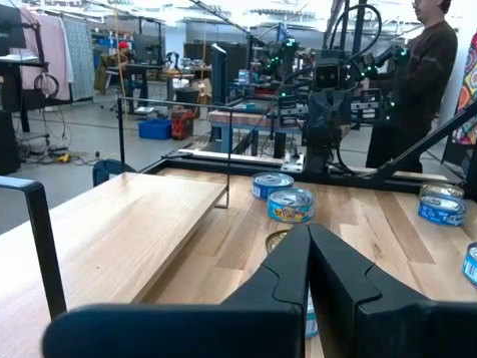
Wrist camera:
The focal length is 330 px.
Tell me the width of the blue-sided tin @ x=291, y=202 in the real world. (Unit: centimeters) 8.0 centimeters.
